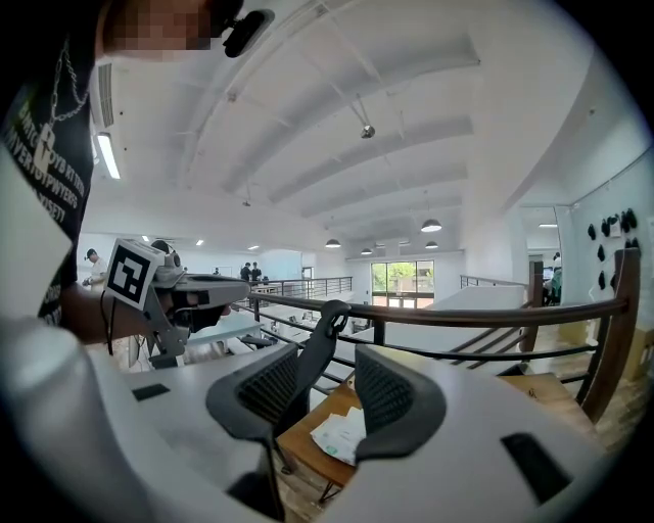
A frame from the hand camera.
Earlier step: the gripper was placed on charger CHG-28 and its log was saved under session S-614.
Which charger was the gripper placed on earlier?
The gripper was placed on charger CHG-28.

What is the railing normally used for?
It is normally used to keep people from falling over the edge of a raised level.

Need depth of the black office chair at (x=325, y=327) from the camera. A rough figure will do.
~0.7 m.

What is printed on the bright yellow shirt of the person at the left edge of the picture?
The shirt is black, with white lettering.

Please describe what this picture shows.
A fisheye view shows the upper level of a bright, white-ceilinged indoor space with desks, mesh-backed chairs and a railing, while a person at the left is beside a device bearing a square black-and-white marker.

